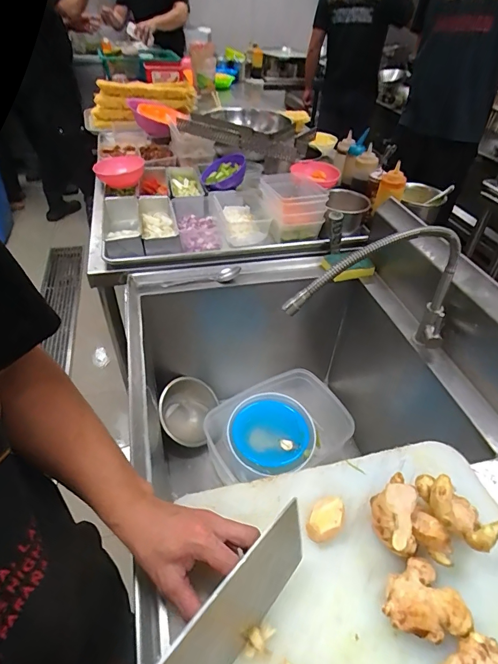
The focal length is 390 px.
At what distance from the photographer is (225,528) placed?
383 mm

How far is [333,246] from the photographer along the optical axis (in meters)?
0.966

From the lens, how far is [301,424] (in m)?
0.921

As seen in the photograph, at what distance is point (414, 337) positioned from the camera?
76.5 cm

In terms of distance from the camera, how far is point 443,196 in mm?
1010

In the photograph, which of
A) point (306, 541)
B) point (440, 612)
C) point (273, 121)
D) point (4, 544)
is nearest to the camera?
point (4, 544)

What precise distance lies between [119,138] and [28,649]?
1504 millimetres

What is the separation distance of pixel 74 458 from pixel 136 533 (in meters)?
0.097

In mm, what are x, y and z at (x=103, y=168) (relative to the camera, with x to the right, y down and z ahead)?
(-389, -434, 1045)

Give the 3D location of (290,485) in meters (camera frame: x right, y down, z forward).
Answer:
(0.051, 0.189, 0.485)

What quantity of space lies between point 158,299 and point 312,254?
388 mm

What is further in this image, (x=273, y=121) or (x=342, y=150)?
(x=273, y=121)

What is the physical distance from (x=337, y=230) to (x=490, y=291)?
37.2 cm

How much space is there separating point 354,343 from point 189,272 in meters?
0.477

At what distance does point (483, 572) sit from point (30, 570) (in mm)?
436

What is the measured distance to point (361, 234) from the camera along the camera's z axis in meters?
0.997

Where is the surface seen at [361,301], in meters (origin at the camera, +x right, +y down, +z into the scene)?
(0.272, -0.075, 0.952)

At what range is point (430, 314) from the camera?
2.357 ft

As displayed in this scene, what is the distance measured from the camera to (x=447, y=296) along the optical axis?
715 millimetres

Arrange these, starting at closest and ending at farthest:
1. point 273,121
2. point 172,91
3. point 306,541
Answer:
point 306,541, point 273,121, point 172,91

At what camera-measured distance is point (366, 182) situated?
3.461 ft

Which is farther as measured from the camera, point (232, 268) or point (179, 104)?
point (179, 104)
